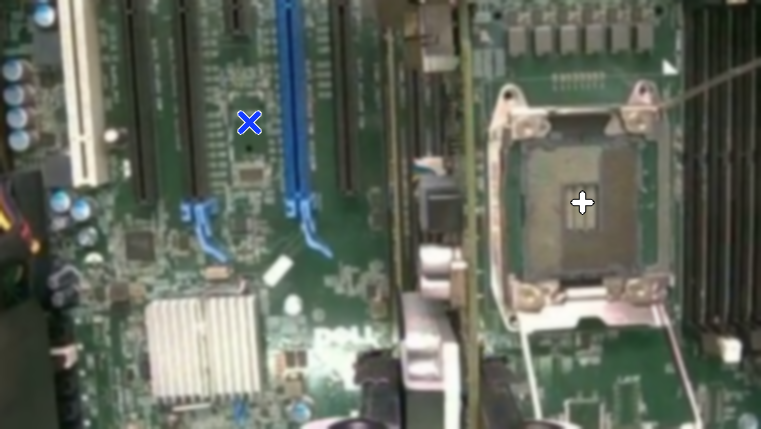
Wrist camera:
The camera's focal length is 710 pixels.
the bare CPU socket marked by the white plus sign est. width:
7.7 cm
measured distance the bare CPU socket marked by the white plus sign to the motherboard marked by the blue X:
14.0 cm
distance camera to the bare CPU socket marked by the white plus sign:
29.3 cm
